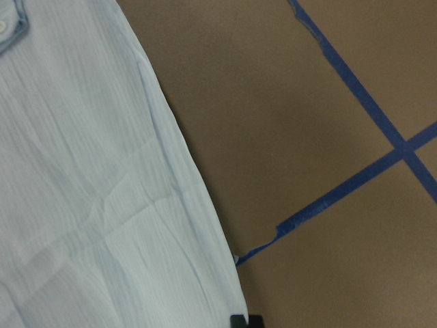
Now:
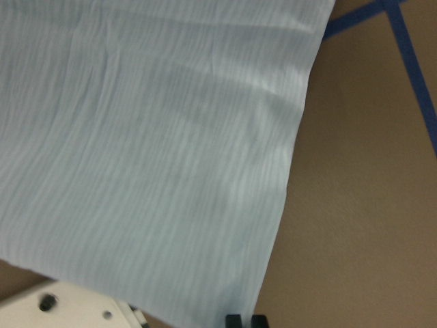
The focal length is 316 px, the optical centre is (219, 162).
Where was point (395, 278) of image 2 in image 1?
out of view
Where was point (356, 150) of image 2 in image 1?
[401, 282]
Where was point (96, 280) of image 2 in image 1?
out of view
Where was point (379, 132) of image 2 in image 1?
[421, 262]
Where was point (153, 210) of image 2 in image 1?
out of view
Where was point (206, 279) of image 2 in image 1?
out of view
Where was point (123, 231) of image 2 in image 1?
out of view
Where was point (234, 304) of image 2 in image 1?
out of view
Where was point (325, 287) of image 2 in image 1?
out of view
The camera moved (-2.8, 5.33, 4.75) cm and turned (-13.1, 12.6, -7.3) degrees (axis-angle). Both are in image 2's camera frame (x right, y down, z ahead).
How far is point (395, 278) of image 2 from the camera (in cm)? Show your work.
Same point in image 1: out of view, so can't triangulate
Depth ≈ 24.6 cm
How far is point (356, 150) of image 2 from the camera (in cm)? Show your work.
Same point in image 1: (401, 282)
Lens distortion: small
Without the rotation = (401, 282) rotated by (13.1, -12.6, 7.3) degrees = (300, 213)
Parallax in y = 213 - 150 = 63 px
Pixels from centre = 213 - 162 = 51 px
Depth = (focal length × move down - pixels from centre × move ahead) / parallax = (316 × 5.33 - 51 × 4.75) / 63 = (1684.28 - 242.25) / 63 = 1442.03 / 63 = 22.9 cm
